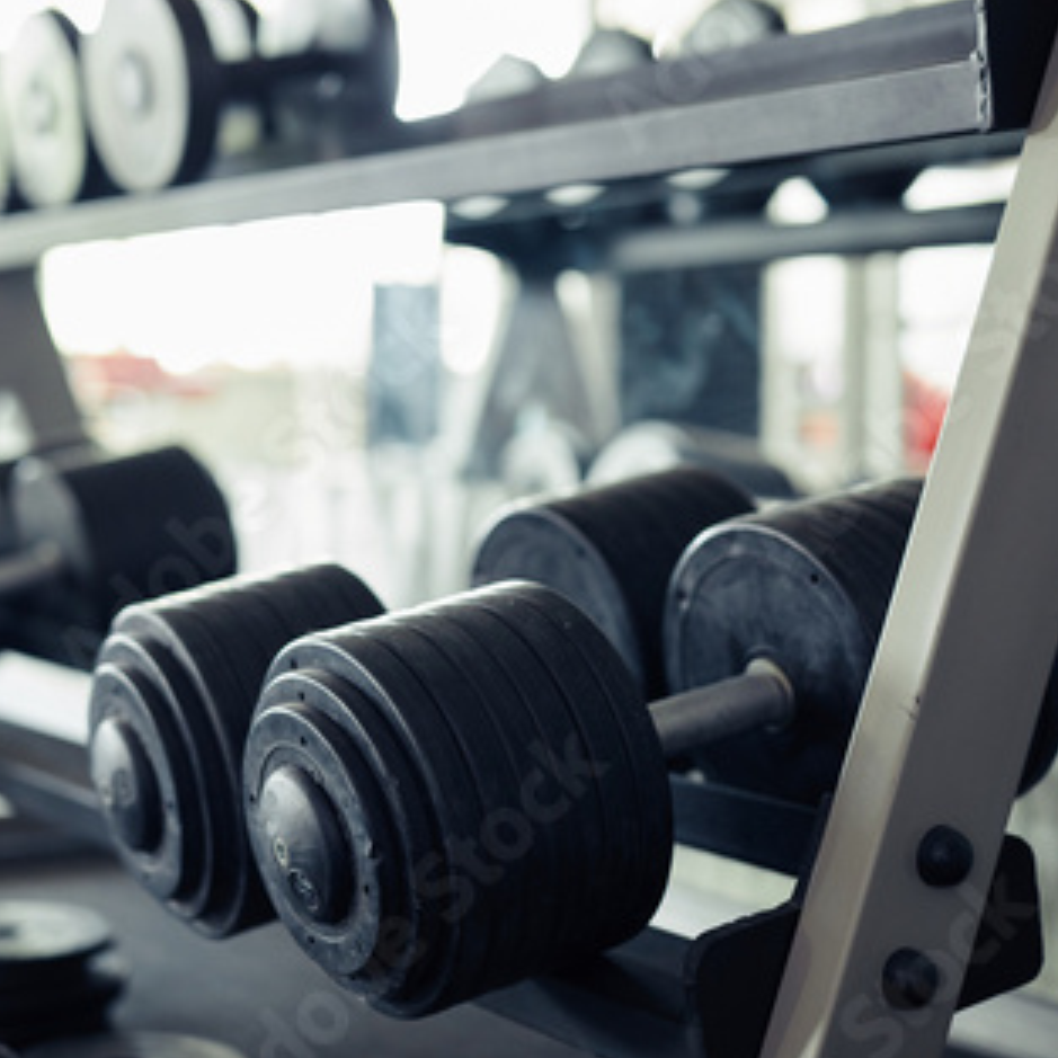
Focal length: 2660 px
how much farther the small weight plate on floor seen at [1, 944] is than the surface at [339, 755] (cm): 51
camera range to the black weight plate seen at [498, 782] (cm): 118
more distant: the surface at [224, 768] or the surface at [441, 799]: surface at [224, 768]
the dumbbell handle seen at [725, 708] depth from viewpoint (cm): 131
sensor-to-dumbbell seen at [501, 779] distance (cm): 118
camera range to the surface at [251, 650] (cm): 137
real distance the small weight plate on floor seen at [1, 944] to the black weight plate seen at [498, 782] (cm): 62
